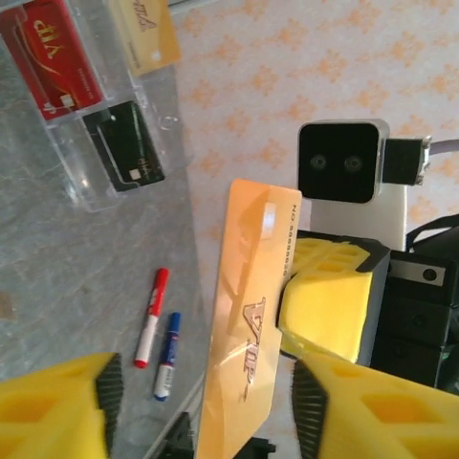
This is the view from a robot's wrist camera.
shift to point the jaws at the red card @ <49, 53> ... 5.4 inches to the left, 2.7 inches up.
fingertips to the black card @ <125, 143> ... 12.9 inches.
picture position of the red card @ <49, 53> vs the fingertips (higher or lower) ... Higher.
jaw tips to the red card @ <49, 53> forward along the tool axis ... 11.2 inches.
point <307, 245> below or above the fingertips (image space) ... Above.
